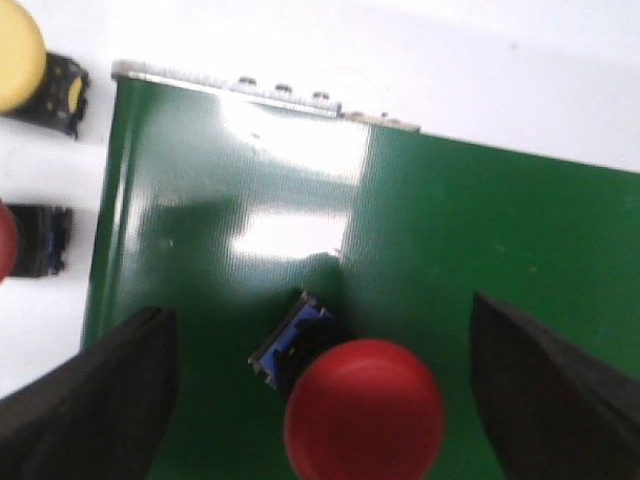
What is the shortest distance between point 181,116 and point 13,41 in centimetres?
5.4

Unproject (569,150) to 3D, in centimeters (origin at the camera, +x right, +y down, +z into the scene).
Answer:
(13.8, -5.0, 28.5)

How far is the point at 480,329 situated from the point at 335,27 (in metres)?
0.19

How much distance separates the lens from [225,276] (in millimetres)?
183

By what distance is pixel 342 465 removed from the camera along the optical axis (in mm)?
110

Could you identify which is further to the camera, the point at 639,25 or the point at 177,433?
the point at 639,25

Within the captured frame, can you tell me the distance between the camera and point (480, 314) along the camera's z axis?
4.66 inches

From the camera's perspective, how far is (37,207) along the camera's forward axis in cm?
20.5

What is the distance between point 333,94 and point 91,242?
0.14 metres

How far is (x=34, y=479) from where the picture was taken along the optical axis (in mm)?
67

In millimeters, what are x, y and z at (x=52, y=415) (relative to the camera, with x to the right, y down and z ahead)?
(-36, 24, 71)

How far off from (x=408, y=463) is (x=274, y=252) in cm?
9.3

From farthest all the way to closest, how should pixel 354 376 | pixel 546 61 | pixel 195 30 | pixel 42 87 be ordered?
pixel 546 61, pixel 195 30, pixel 42 87, pixel 354 376

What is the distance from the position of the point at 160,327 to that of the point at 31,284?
0.510 ft

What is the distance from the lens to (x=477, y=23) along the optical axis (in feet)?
0.89

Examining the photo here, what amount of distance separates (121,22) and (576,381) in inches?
9.23

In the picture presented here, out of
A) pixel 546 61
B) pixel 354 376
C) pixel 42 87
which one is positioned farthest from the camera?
pixel 546 61

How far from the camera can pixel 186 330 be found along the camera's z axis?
0.18 meters

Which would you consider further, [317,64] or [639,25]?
[639,25]

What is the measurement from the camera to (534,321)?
0.332 ft

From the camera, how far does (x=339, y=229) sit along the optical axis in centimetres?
19.1

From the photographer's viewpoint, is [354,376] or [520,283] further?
[520,283]

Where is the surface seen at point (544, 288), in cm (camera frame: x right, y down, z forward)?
(9.0, 1.9, 20.9)
